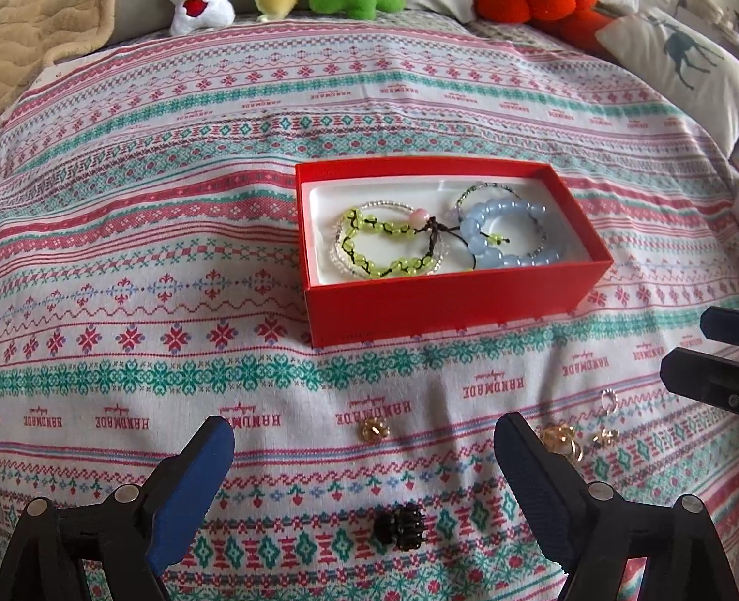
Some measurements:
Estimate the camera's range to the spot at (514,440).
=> 9.5 cm
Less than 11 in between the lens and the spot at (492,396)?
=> yes
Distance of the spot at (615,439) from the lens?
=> 17.4 cm
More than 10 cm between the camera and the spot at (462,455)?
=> yes
